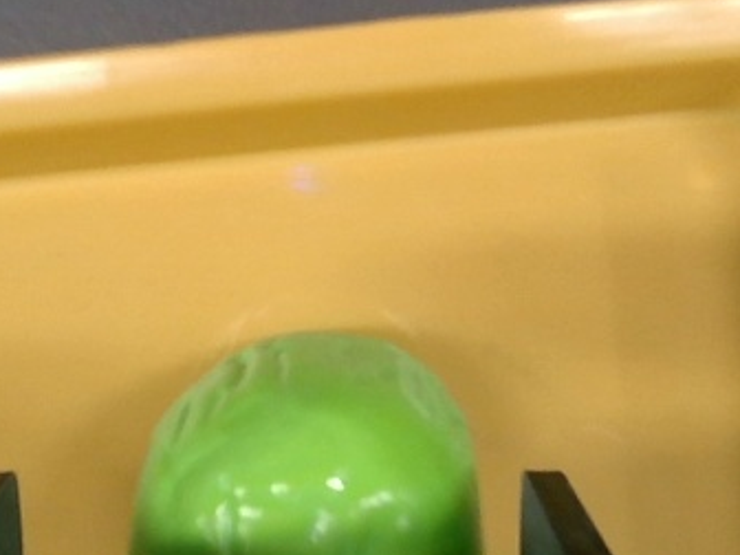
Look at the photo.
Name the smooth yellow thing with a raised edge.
A yellow tray

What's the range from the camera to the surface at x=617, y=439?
~211 millimeters.

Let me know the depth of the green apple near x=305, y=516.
~139 millimeters.

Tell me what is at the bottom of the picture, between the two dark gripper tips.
It is a shiny, rounded green object that looks like an apple or a pepper.

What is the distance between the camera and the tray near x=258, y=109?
~175 millimeters.

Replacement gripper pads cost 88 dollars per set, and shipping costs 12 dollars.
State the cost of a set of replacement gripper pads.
88 dollars

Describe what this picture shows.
A glossy, rounded green object sits on a yellow surface with a raised rim, with dark gripper tips at the bottom of the view.

